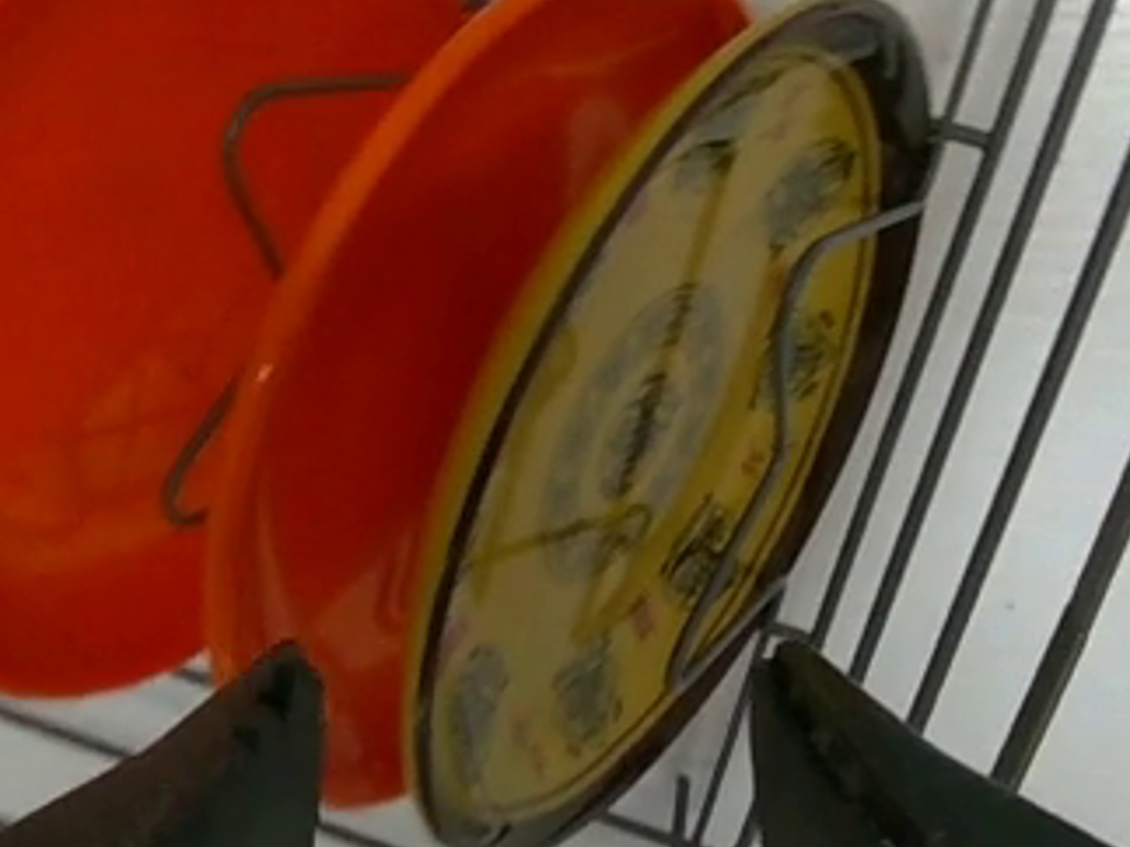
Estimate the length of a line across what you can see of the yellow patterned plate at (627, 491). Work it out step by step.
Actual size ~ 13.8 cm
Edges: (448, 844), (869, 2)
Apparent size = sqrt((869 - 448)**2 + (844 - 2)**2) = 941 px
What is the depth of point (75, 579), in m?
0.22
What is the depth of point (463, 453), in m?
0.16
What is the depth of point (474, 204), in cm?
18.3
